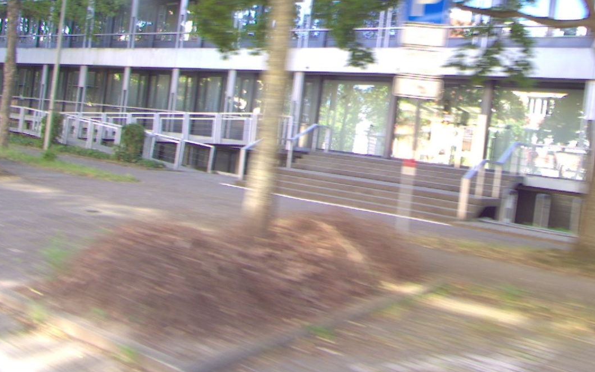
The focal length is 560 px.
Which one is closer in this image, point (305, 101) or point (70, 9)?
point (70, 9)

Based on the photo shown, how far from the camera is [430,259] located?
7.83 m

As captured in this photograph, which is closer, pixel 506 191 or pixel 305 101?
pixel 506 191

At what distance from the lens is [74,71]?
114ft

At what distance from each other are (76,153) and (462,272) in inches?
754

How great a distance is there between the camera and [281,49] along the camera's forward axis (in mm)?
5594

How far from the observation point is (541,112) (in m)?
17.5

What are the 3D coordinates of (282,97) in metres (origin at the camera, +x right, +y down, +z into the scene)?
(-0.14, -0.85, 5.70)

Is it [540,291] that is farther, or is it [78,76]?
[78,76]

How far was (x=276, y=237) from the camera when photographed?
5.84 m

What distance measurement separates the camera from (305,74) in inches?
912

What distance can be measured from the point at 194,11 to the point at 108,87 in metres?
24.0

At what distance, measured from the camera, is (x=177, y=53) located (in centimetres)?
2681

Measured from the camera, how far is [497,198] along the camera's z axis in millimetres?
14552

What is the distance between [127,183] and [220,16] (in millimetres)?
6080

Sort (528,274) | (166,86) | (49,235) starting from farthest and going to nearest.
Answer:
(166,86)
(49,235)
(528,274)

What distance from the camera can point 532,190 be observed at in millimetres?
16998

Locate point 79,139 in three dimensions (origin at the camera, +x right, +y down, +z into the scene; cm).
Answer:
(-1010, -215, 2815)

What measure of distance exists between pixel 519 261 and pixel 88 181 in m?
10.6

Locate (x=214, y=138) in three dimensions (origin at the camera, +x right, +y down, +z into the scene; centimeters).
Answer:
(-346, -197, 2457)

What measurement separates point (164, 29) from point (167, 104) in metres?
4.20

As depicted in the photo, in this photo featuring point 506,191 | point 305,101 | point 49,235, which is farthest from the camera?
point 305,101

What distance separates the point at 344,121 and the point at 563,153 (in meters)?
8.87
